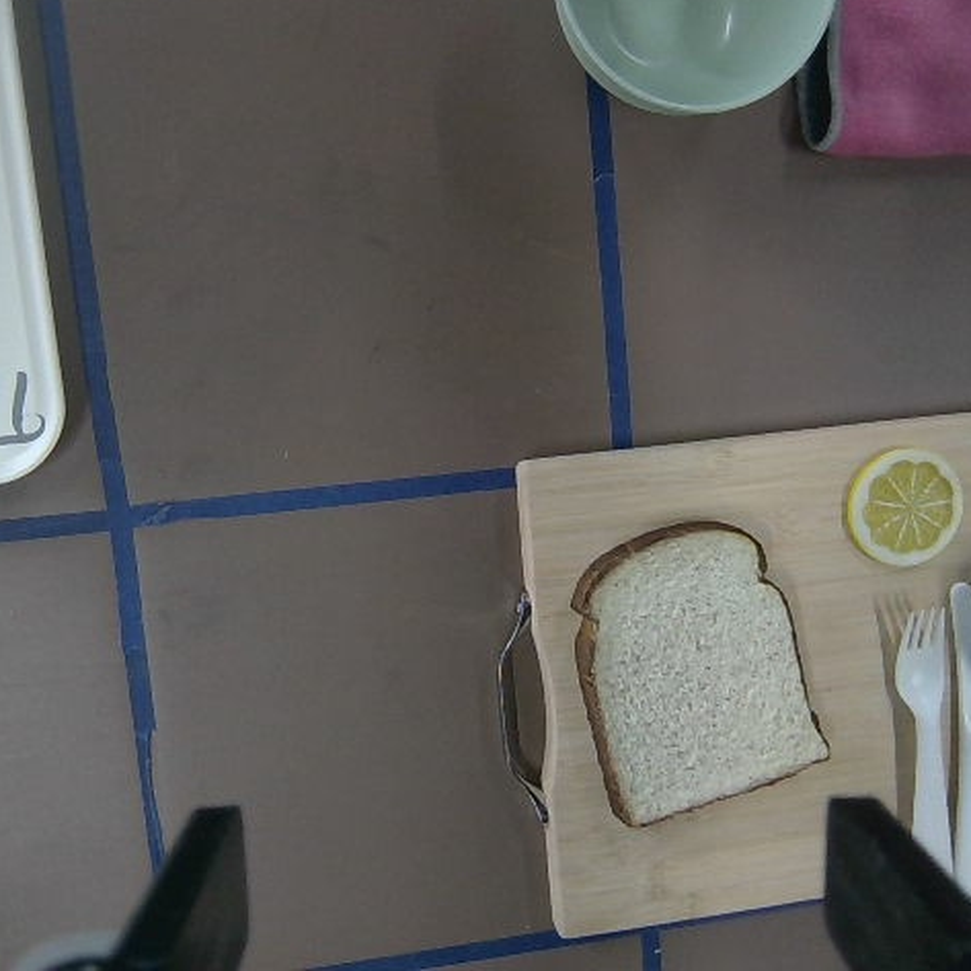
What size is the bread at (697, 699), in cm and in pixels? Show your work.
Real size ≈ 13.6 cm
Opposite edges: (650, 534), (725, 796)
Apparent size = √((725 − 650)² + (796 − 534)²) = 273 px
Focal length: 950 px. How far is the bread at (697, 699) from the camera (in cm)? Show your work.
Distance = focal length × real size / apparent size = 950 × 13.6 / 273 = 47.3 cm
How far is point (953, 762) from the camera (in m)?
0.486
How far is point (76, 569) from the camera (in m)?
0.434
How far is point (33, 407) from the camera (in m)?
0.421
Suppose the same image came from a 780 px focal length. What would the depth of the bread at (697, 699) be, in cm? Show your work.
Distance = focal length × real size / apparent size = 780 × 13.6 / 273 = 38.9 cm
